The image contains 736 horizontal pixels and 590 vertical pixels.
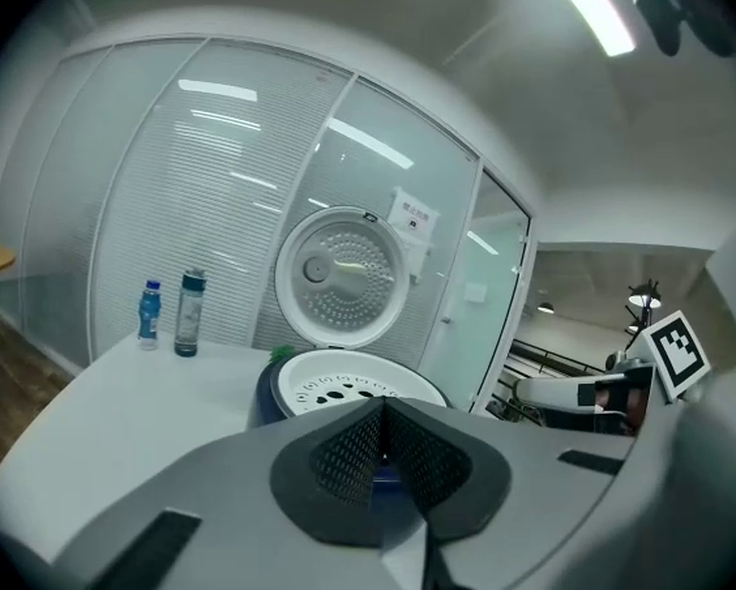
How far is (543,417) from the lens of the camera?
125 millimetres

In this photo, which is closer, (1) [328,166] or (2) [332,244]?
(2) [332,244]

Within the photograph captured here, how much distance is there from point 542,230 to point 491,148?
1075 millimetres

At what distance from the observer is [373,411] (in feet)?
0.30

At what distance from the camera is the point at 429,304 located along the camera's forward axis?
131.5 cm

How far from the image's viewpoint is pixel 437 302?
133.5cm

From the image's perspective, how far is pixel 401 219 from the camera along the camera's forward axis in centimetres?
113.5

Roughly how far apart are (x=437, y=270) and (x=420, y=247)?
0.22 metres

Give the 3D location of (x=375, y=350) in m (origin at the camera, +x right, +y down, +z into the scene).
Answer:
(0.043, 0.351, 1.220)

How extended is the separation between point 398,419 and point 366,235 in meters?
0.34

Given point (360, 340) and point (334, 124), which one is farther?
point (334, 124)

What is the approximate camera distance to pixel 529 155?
1475 millimetres

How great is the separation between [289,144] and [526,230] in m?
2.22

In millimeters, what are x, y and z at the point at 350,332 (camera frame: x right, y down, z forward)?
(-35, 74, 389)

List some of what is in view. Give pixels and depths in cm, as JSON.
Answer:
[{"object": "tray", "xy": [349, 383], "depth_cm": 31.1}]

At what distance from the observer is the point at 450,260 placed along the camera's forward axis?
131.4cm

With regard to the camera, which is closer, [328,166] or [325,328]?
[325,328]

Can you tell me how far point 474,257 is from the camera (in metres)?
1.93
